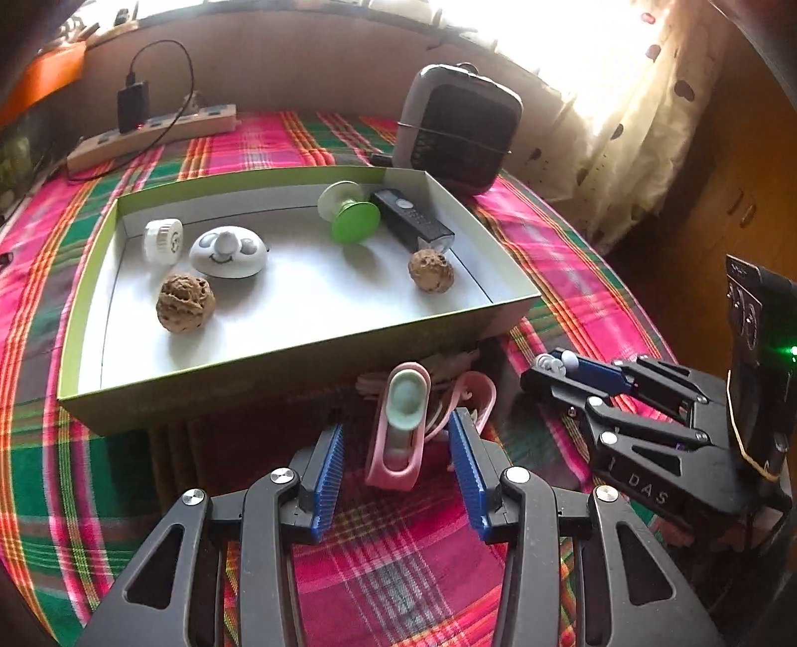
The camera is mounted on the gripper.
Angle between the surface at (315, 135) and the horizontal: 0°
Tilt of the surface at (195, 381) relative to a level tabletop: 89°
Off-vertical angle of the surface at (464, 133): 9°
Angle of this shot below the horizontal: 47°
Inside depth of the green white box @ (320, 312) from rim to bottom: 0.036 metres
